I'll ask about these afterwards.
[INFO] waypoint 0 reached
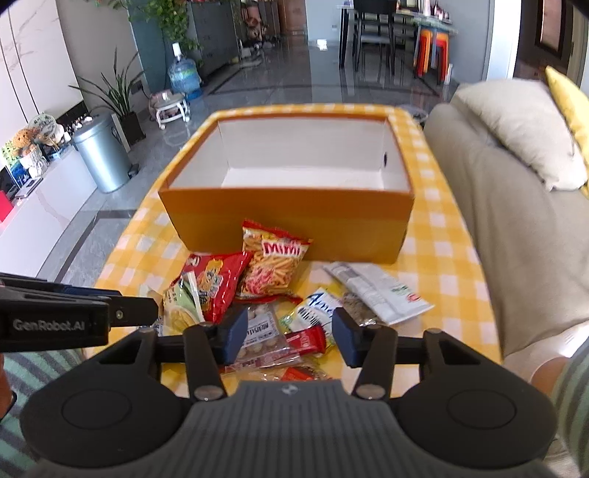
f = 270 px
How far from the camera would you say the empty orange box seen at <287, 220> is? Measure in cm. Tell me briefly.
Estimated at 31 cm.

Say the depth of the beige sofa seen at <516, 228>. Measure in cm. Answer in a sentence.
It's about 41 cm away.

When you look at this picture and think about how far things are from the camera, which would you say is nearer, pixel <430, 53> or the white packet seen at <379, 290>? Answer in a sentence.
That would be the white packet seen at <379, 290>.

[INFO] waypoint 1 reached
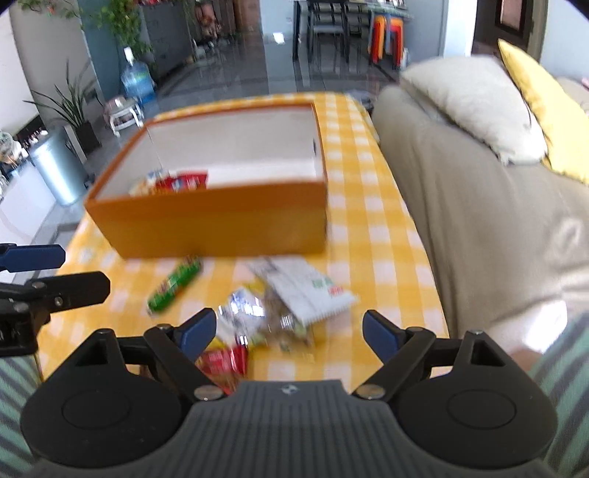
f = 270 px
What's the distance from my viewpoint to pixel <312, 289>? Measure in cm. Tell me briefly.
Estimated at 27 cm.

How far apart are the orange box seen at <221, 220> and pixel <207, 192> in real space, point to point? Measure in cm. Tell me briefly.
Close to 4 cm.

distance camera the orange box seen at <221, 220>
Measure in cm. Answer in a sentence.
That's 29 cm.

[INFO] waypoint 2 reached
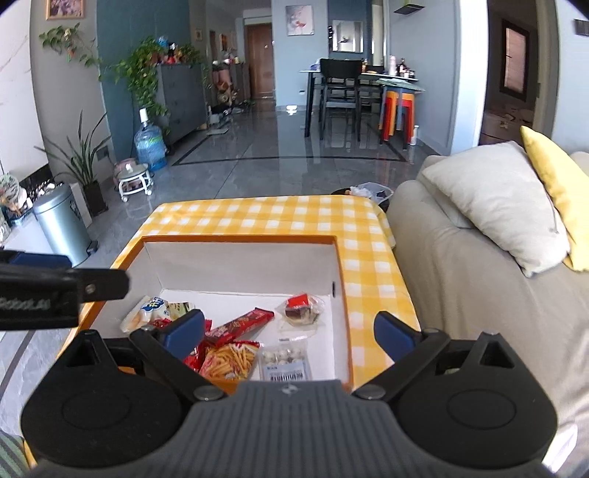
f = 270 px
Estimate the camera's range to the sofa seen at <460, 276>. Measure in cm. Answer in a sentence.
The depth is 50 cm.

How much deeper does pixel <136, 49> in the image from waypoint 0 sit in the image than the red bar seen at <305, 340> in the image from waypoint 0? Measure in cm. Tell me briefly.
137 cm, approximately.

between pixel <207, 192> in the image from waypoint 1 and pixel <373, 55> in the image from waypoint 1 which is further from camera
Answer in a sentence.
It would be pixel <373, 55> in the image from waypoint 1.

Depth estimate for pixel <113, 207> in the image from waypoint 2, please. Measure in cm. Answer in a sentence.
That's 167 cm.

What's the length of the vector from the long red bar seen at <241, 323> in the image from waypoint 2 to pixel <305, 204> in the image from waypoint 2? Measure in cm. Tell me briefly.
Roughly 40 cm in a straight line.

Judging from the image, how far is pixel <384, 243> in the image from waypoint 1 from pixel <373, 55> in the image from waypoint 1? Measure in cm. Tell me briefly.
~269 cm

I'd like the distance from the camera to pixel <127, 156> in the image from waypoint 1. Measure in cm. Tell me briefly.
Somewhere near 36 cm.

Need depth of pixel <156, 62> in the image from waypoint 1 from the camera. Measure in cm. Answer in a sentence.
Its depth is about 206 cm.

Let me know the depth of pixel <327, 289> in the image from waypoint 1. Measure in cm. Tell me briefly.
Looks like 27 cm.

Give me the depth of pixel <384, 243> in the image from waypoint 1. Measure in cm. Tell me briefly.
Approximately 35 cm.

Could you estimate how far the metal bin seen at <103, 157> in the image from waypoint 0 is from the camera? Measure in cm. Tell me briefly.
Roughly 114 cm from the viewpoint.

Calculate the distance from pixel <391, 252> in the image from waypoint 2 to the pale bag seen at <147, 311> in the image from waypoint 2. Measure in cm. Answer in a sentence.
My estimate is 44 cm.

